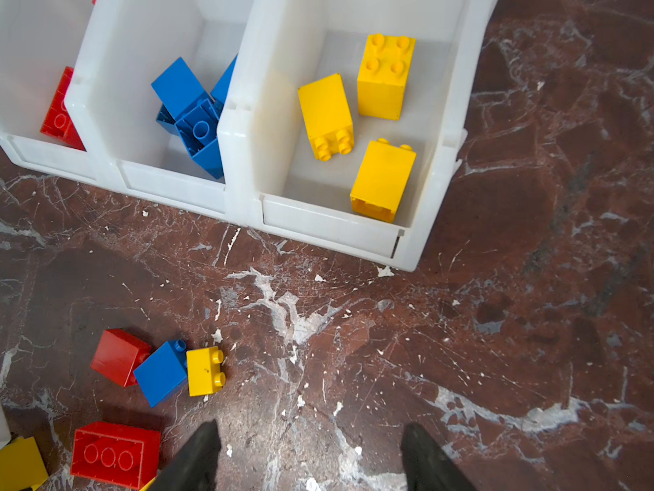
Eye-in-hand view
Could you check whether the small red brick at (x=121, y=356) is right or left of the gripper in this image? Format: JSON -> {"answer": "left"}
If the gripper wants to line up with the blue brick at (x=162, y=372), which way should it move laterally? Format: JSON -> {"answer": "left"}
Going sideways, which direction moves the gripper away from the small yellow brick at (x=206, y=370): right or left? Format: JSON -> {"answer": "right"}
